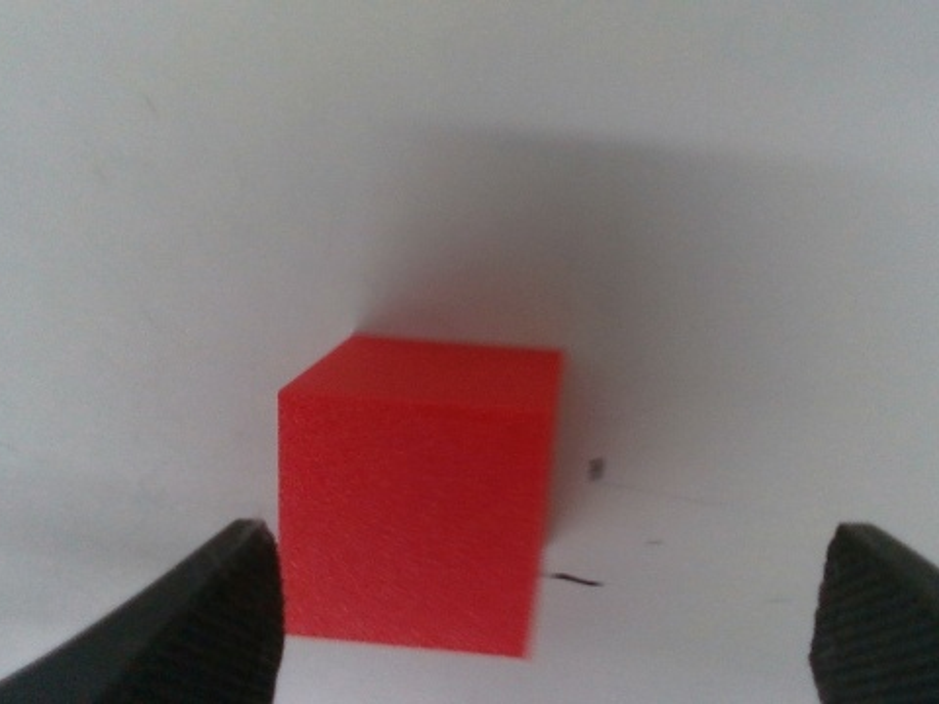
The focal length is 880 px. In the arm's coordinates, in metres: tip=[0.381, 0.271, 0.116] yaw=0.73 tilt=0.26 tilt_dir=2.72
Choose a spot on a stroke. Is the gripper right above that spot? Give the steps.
Stroke: pixel (574, 579)
Spot straight below the gripper: (565, 460)
Error right in the picture: about 0.002 m
Error up in the picture: about -0.030 m
Picture right, in the arm's axes = (cos(yaw), sin(yaw)) = (cos(0.73), sin(0.73)) = (0.745, 0.667)
Picture up, in the arm's axes = (-sin(yaw), cos(yaw)) = (-0.667, 0.745)
Move = error right * picture right + error up * picture up = 0.002 * (0.745, 0.667) + (-0.030) * (-0.667, 0.745) = (0.021, -0.021) m
Target = tip + move = (0.381, 0.271) + (0.021, -0.021) = (0.402, 0.250) m
Distance to move = sqrt(0.021^2 + (-0.021)^2) = 0.030 m
Lined up (within 0.02 m)? 0.030 >= 0.02, so no
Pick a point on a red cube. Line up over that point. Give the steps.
Red cube: pixel (419, 487)
Spot straight below the gripper: (565, 460)
Error right in the picture: about -0.023 m
Error up in the picture: about 0.006 m (measured in the arm's xy plane; from this camera angle, the point appears below the landing spot)
Picture right, in the arm's axes = (cos(yaw), sin(yaw)) = (cos(0.73), sin(0.73)) = (0.745, 0.667)
Picture up, in the arm's axes = (-sin(yaw), cos(yaw)) = (-0.667, 0.745)
Move = error right * picture right + error up * picture up = -0.023 * (0.745, 0.667) + 0.006 * (-0.667, 0.745) = (-0.021, -0.011) m
Target = tip + move = (0.381, 0.271) + (-0.021, -0.011) = (0.360, 0.260) m
Distance to move = sqrt((-0.021)^2 + (-0.011)^2) = 0.024 m
Lined up already (within 0.02 m)? 0.024 >= 0.02, so no
